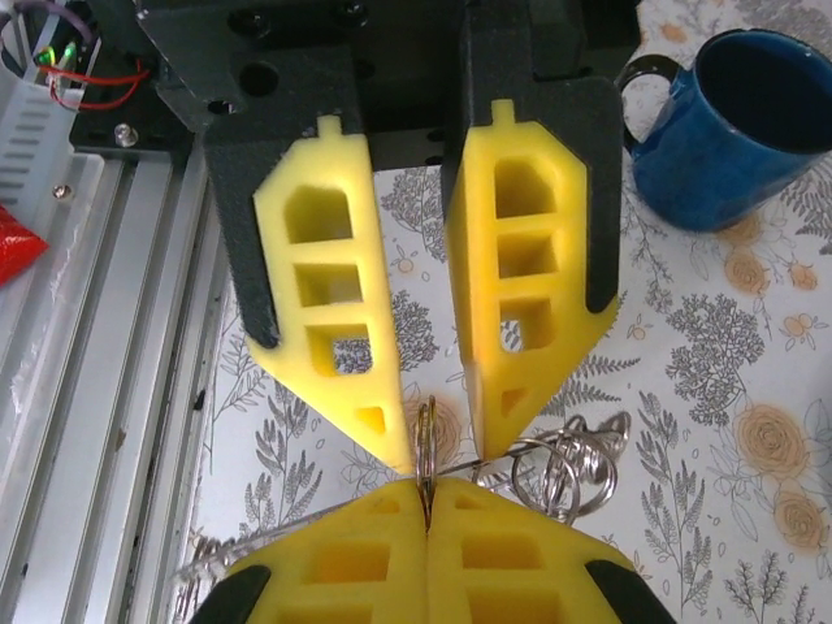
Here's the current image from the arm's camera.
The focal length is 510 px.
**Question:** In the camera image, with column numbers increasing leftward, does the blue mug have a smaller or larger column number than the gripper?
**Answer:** smaller

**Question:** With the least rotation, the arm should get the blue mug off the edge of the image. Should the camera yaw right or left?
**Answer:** left

